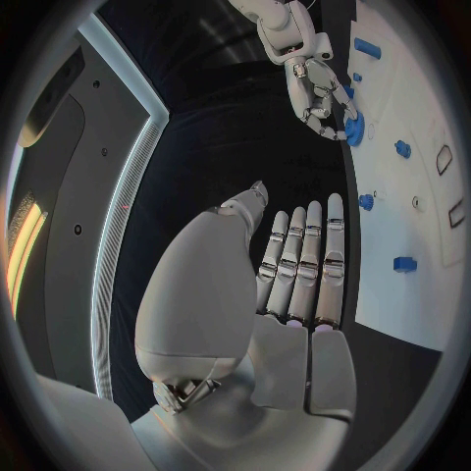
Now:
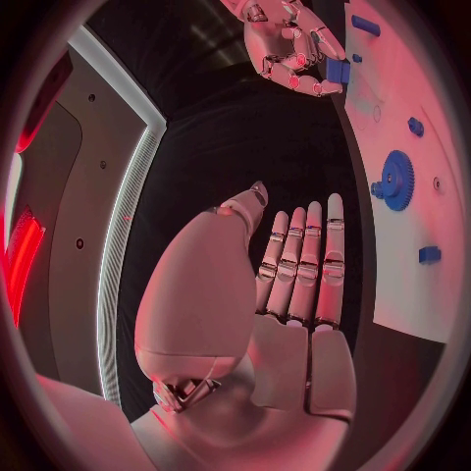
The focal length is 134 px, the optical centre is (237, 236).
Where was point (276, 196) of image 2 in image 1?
[275, 196]
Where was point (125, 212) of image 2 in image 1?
[124, 200]
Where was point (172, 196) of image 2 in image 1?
[171, 188]
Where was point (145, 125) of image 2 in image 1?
[148, 115]
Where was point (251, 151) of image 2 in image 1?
[252, 151]
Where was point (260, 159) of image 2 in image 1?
[260, 159]
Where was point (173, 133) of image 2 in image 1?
[175, 126]
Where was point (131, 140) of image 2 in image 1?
[134, 129]
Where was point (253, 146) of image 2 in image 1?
[254, 146]
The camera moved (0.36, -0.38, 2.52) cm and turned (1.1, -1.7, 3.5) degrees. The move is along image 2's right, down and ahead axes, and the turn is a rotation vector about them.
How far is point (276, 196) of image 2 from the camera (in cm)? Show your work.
Match in image 1: (275, 196)
Lens distortion: too large to triangulate
Estimated depth ≈ 62.6 cm
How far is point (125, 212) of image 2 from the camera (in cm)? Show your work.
Match in image 1: (124, 200)
Lens distortion: too large to triangulate
Estimated depth ≈ 106.0 cm
